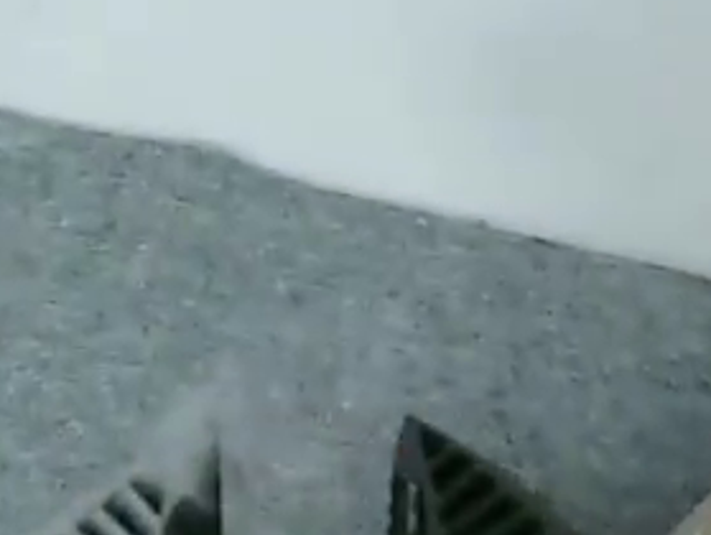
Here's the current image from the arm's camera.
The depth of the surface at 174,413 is 15.1 in.
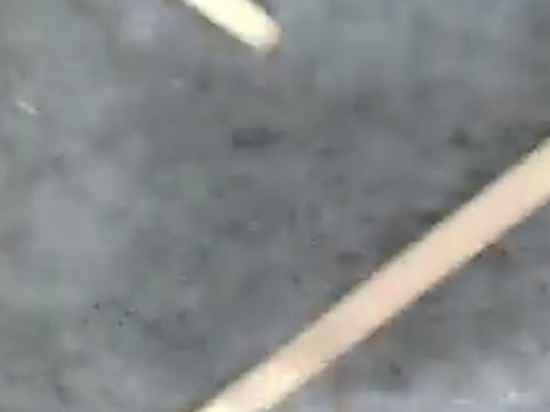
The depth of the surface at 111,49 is 5.0 in.
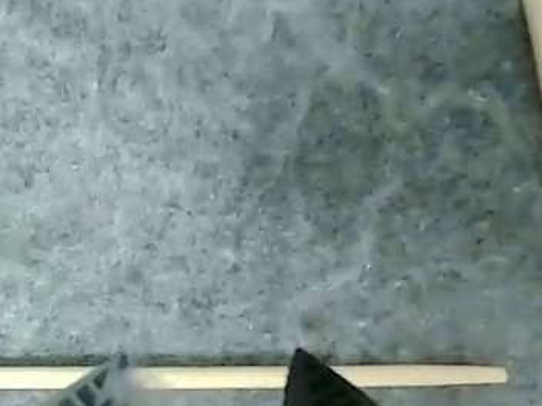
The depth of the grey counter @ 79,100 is 6.1 in.
